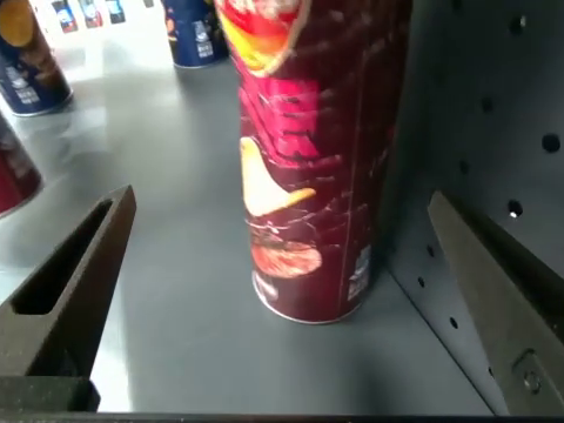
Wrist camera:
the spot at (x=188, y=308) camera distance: 22 cm.
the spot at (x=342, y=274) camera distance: 18 cm.
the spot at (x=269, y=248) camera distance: 17 cm.
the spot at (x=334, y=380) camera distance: 19 cm.
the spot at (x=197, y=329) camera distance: 21 cm.
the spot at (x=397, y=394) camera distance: 18 cm.
